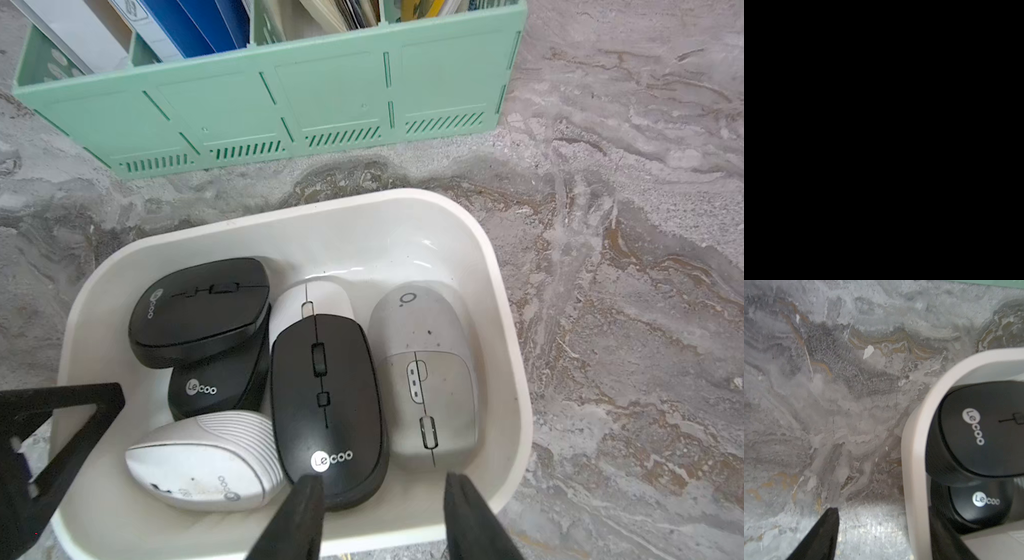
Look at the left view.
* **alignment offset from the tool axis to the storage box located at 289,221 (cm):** 7 left, 3 up
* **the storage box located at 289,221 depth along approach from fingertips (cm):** 14
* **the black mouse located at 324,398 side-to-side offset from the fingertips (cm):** 4 left
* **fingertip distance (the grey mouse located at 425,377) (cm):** 10
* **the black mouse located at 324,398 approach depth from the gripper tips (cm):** 7
